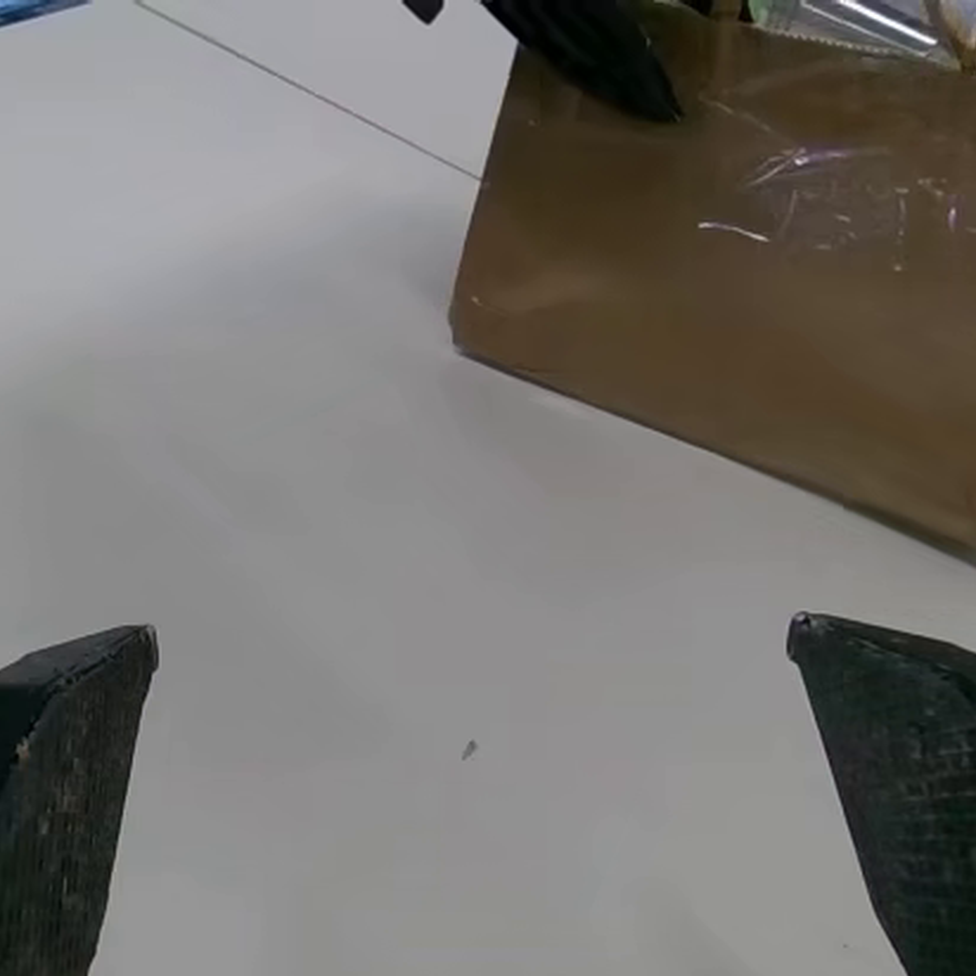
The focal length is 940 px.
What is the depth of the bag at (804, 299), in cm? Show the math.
Physical span ≈ 12.1 cm
Endpoints: (762, 468), (866, 52)
Span in the image = sqrt((866 - 762)^2 + (468 - 52)^2) = 429 px
Depth = focal length * physical span / span in the image = 940 * 12.1 / 429 = 26.5 cm
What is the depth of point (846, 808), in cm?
9.3
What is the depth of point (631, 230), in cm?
30.0
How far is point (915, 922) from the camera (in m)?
0.079
